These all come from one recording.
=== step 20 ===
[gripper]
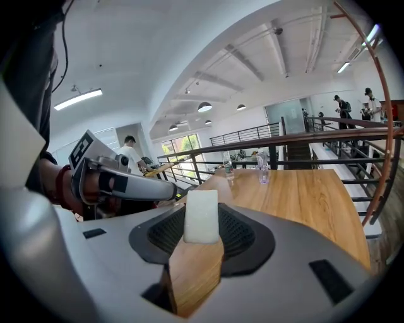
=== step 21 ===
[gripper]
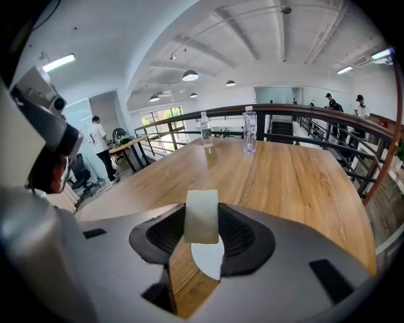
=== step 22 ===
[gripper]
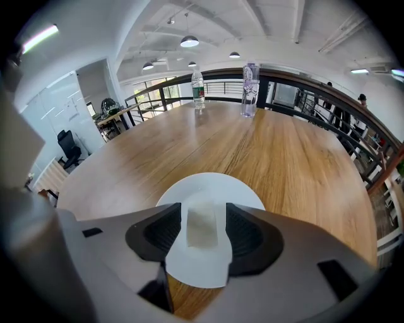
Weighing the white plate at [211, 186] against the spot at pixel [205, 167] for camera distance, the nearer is the white plate at [211, 186].
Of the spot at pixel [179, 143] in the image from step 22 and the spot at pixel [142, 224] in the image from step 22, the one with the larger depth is the spot at pixel [179, 143] in the image from step 22.
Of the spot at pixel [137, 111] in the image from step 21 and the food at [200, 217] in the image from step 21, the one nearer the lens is the food at [200, 217] in the image from step 21.
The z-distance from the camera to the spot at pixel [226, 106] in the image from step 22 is 0.48 m.
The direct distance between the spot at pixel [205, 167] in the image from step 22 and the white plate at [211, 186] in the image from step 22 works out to 0.05 m.
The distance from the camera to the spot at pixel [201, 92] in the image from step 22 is 0.43 m.
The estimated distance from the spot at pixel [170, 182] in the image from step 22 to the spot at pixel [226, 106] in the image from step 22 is 0.50 m.
